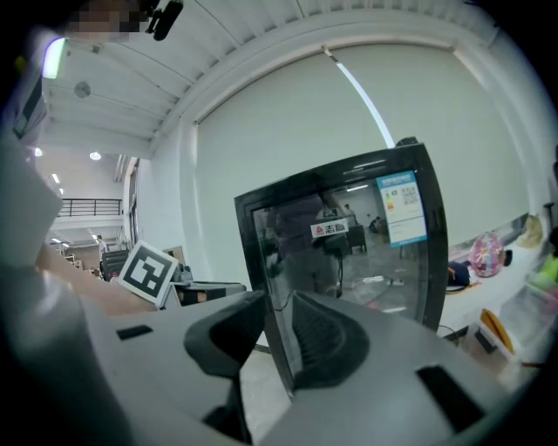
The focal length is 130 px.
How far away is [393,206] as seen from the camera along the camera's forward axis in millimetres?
163

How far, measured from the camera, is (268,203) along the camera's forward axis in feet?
0.801

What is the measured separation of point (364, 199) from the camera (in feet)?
0.594

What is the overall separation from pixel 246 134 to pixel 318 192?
1154mm

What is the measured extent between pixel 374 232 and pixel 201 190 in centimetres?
150.9

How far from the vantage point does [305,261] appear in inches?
7.94

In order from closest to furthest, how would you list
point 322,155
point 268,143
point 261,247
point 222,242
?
1. point 261,247
2. point 322,155
3. point 268,143
4. point 222,242

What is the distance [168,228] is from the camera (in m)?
1.247

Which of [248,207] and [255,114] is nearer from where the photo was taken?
[248,207]

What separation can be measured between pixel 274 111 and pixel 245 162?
1.665ft

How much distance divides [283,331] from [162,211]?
187.7cm

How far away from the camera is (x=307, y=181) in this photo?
211mm

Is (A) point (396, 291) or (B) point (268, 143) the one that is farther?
(B) point (268, 143)

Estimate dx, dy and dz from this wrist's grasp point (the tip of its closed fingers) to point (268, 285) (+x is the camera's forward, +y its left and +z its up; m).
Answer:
(0.146, 0.018, -0.069)

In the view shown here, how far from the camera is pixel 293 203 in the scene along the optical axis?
226 millimetres

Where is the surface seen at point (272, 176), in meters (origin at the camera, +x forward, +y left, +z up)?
(0.930, 0.060, 0.358)

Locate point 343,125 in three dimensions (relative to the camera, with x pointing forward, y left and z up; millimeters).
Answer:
(709, -426, 675)

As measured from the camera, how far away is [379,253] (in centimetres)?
17.0

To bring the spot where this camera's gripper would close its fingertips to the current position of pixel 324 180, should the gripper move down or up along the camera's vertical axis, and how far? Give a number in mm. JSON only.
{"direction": "up", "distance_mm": 125}

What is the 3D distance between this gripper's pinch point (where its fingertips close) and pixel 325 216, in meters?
0.144

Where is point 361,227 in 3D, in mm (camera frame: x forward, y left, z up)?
(185, -125, -4)

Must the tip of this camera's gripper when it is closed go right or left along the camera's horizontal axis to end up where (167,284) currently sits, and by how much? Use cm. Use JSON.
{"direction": "left", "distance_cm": 13.3}

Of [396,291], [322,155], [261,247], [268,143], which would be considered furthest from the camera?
[268,143]

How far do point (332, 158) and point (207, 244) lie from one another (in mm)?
1351

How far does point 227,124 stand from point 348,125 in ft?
3.747

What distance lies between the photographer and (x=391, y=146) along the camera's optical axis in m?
0.605

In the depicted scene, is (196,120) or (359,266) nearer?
(359,266)
